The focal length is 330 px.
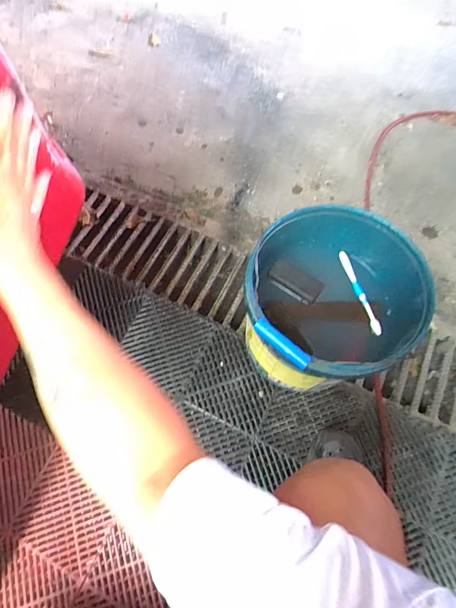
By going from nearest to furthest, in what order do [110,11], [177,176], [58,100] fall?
[177,176] → [58,100] → [110,11]

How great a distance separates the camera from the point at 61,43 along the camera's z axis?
4.144ft

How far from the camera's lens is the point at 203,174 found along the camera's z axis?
1030 millimetres

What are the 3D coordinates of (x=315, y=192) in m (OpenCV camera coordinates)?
(0.269, -0.342, 1.011)

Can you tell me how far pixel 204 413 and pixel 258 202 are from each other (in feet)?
2.038

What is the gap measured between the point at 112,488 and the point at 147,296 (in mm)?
623

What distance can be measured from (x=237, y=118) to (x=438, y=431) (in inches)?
42.42

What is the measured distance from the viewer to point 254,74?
120.3cm

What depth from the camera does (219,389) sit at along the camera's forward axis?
80.4 cm

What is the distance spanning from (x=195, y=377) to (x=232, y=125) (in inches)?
32.30

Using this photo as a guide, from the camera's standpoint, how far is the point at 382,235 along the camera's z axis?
635 millimetres

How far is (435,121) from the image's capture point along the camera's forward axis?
1.209m

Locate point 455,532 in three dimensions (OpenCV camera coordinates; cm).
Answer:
(49.9, 50.0, 72.4)

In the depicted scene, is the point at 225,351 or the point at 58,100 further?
the point at 58,100

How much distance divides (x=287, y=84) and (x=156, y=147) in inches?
21.35

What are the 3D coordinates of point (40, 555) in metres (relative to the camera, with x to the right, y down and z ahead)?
(-0.394, 0.527, 0.694)

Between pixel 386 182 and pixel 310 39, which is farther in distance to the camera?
pixel 310 39

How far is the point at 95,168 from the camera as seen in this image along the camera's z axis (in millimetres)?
1059

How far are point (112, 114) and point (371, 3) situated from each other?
1.263 metres

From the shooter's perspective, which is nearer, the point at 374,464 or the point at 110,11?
the point at 374,464

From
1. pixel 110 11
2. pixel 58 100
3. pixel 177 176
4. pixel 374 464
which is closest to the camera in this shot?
pixel 374 464

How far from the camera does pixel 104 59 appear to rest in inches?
47.73

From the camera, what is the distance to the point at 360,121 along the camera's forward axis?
1.113m
